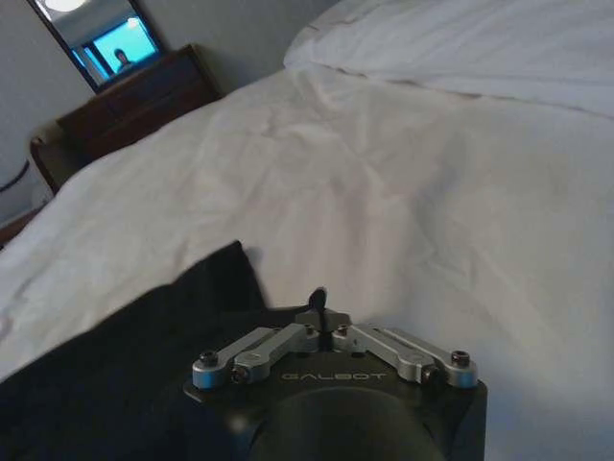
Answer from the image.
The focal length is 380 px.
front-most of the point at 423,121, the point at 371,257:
the point at 371,257
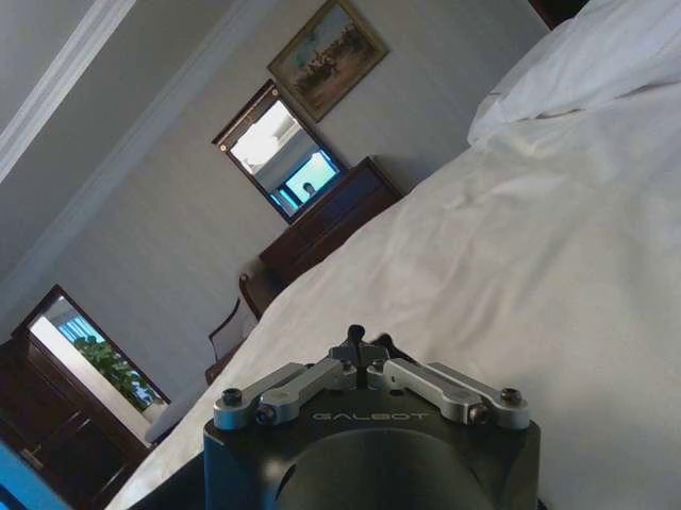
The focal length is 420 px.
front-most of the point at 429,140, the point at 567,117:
the point at 567,117
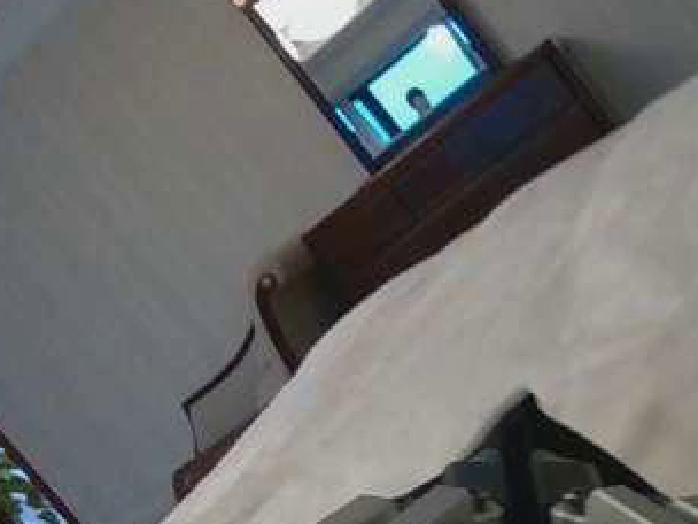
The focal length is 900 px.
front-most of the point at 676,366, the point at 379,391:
the point at 676,366
